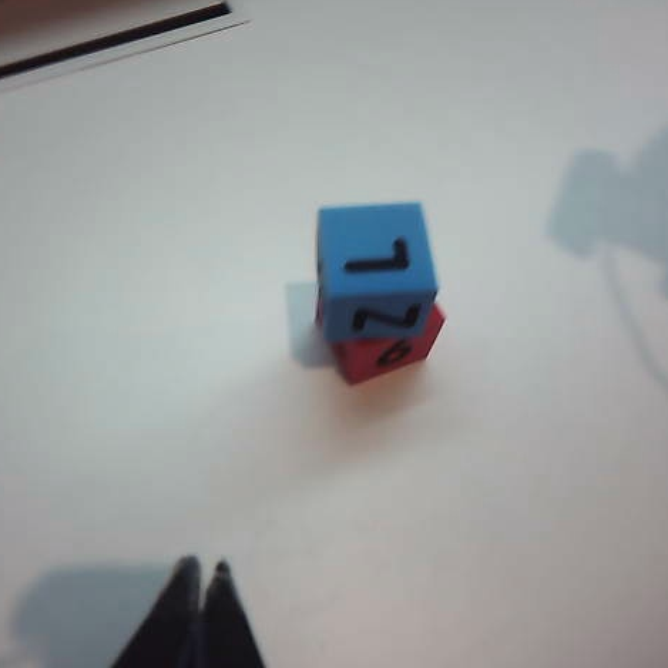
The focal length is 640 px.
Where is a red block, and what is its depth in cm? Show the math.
Position in the image: (371, 358)
Edges: (341, 365), (440, 327)
Size in the image = sqrt((440 - 341)^2 + (365 - 327)^2) = 106 px
Physical size ≈ 5.9 cm
Distance from the camera = focal length * physical size / size in the image = 640 * 5.9 / 106 = 35.6 cm
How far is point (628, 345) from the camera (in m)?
0.386
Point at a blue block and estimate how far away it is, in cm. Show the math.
Position in the image: (376, 272)
Edges: (373, 206), (380, 337)
Size in the image = sqrt((380 - 373)^2 + (337 - 206)^2) = 131 px
Physical size ≈ 6.5 cm
Distance from the camera = focal length * physical size / size in the image = 640 * 6.5 / 131 = 31.8 cm
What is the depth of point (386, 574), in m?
0.331
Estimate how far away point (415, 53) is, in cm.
50.0
